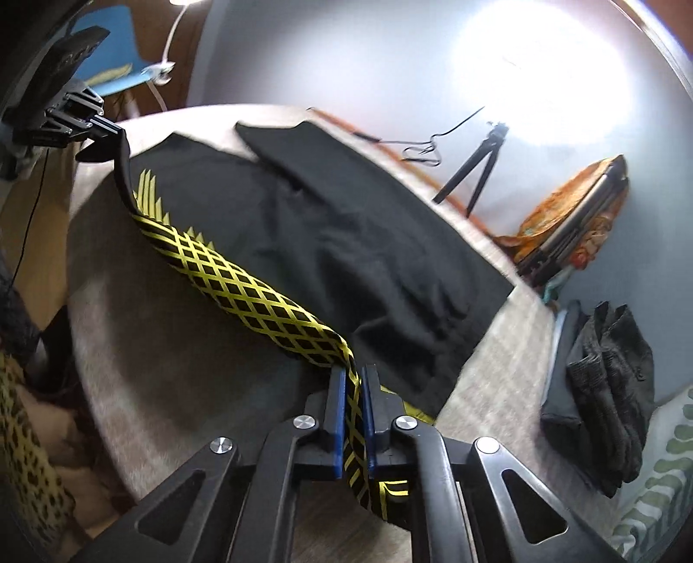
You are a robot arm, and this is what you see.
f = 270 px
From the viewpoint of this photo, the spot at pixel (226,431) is 13 cm away.
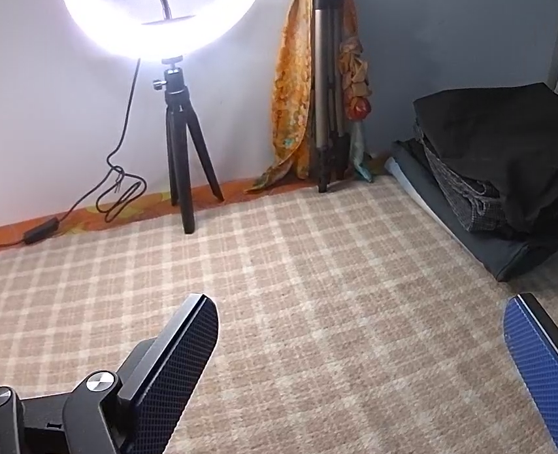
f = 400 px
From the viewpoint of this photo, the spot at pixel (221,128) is 59 cm away.
